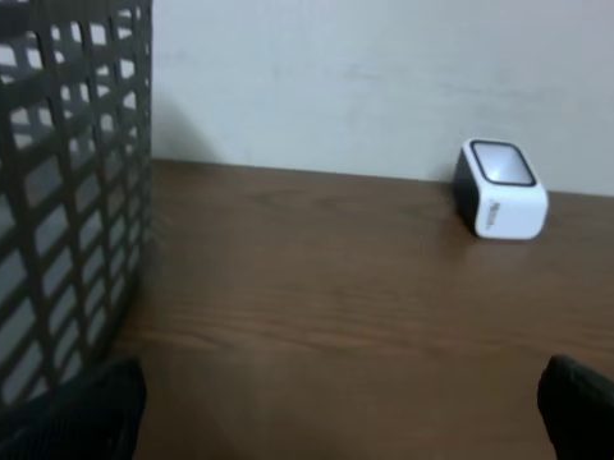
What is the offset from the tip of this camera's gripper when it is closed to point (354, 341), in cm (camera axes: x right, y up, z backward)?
(3.3, -5.7, -24.2)

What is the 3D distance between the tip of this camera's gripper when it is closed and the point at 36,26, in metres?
0.159

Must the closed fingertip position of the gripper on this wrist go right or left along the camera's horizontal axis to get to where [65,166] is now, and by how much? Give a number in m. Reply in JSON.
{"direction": "left", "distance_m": 0.112}

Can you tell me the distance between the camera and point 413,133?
0.593 meters

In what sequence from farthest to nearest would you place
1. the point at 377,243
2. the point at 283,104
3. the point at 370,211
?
the point at 283,104 → the point at 370,211 → the point at 377,243

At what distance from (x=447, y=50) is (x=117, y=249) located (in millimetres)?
471

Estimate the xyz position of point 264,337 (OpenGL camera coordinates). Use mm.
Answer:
(-34, -86, -335)

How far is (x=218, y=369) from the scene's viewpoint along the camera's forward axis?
0.305 meters

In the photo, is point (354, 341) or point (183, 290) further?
point (183, 290)

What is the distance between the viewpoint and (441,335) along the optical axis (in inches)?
13.71

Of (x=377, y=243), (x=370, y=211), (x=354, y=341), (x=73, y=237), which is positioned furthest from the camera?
(x=370, y=211)

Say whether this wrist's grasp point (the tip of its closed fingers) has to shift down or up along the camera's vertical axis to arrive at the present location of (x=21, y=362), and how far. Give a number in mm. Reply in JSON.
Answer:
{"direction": "down", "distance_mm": 20}

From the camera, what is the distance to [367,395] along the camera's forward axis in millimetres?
293

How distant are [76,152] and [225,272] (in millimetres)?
222

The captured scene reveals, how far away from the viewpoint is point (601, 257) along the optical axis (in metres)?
0.478

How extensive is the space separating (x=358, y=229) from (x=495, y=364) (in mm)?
223

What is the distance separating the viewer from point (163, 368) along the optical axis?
0.304m

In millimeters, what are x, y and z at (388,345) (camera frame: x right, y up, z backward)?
(67, -95, -335)

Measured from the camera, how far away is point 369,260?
43.9cm

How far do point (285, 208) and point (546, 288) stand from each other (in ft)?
1.016

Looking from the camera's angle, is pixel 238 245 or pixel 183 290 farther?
pixel 238 245

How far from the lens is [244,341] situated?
0.331 m

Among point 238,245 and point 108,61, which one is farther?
point 238,245

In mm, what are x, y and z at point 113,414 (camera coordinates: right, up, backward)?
(-41, -39, -90)

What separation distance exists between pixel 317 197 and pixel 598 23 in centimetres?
43.7

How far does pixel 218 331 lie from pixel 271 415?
0.294 ft

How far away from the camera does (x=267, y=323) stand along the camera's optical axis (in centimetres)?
34.9
